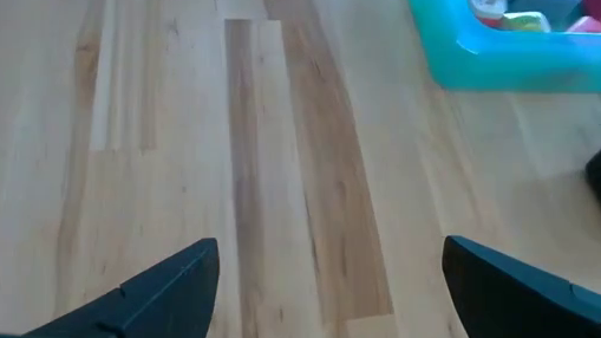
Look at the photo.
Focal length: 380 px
Input: What's the camera depth reading for the point at [353, 235] in meters? Tell me briefly.
Output: Its depth is about 0.239 m.
Input: Is the point at [378, 249] nearer than 0.1 m to the camera or not?
Output: No
Input: Estimate, in the real 3D scene, the distance from the point at [347, 43] to the point at [346, 38]. (in meters) Tell me briefly.
Output: About 0.005 m apart.
Input: What's the spatial distance between the point at [465, 140] and the point at [353, 235] in meters? Tell me briefly.
Output: It's about 0.120 m.
